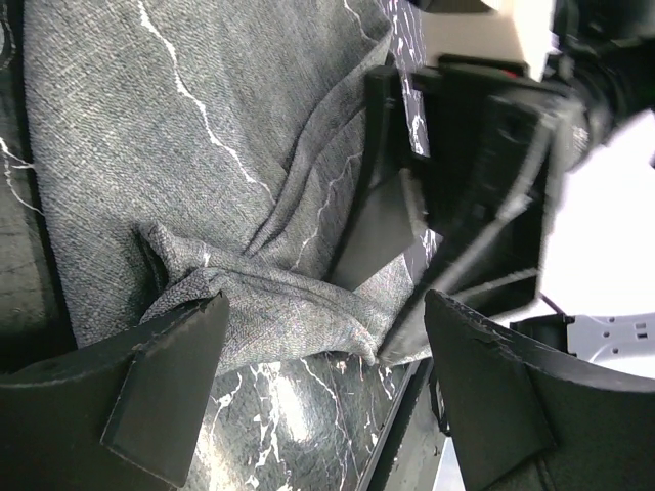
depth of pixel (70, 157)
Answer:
4.6 inches
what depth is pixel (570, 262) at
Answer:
27.9 inches
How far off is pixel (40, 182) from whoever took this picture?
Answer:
4.3 inches
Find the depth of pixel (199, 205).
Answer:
6.1 inches
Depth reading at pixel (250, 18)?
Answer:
7.1 inches
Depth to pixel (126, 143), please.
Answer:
5.2 inches
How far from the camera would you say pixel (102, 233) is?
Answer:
4.9 inches
